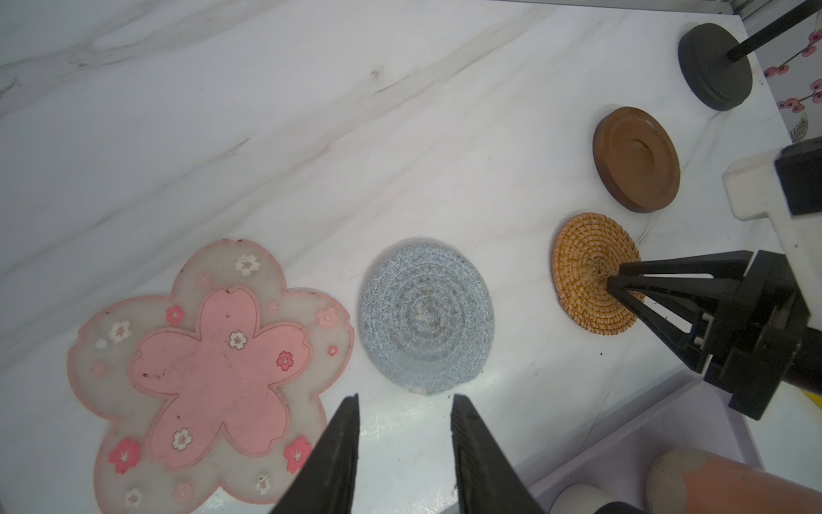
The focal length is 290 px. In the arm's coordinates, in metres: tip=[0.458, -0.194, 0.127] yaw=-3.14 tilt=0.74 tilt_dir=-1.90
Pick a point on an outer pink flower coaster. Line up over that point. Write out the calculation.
Outer pink flower coaster: pixel (206, 368)
Going straight down, the gripper lands at: (362, 364)
Offset right in the image: about -0.095 m
Offset up in the image: about 0.001 m
Image right, in the arm's axes = (cos(yaw), sin(yaw)) = (cos(-3.14), sin(-3.14)) = (-1.000, -0.002)
Image up, in the arm's axes = (-sin(yaw), cos(yaw)) = (0.002, -1.000)
Move = offset right * image right + offset up * image up = -0.095 * (-1.000, -0.002) + 0.001 * (0.002, -1.000) = (0.095, -0.001) m
Goal = tip + move = (0.458, -0.194) + (0.095, -0.001) = (0.553, -0.195) m
Distance to move = sqrt(0.095^2 + (-0.001)^2) = 0.095 m
Lined up to begin with (within 0.02 m)? 0.095 >= 0.02, so no
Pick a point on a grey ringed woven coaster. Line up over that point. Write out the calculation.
Grey ringed woven coaster: pixel (426, 309)
Going straight down, the gripper lands at: (362, 364)
Offset right in the image: about 0.047 m
Offset up in the image: about 0.035 m
Image right, in the arm's axes = (cos(yaw), sin(yaw)) = (cos(-3.14), sin(-3.14)) = (-1.000, -0.002)
Image up, in the arm's axes = (-sin(yaw), cos(yaw)) = (0.002, -1.000)
Move = offset right * image right + offset up * image up = 0.047 * (-1.000, -0.002) + 0.035 * (0.002, -1.000) = (-0.047, -0.035) m
Goal = tip + move = (0.458, -0.194) + (-0.047, -0.035) = (0.411, -0.229) m
Distance to move = sqrt((-0.047)^2 + (-0.035)^2) = 0.059 m
Lined up to begin with (within 0.02 m)? 0.059 >= 0.02, so no
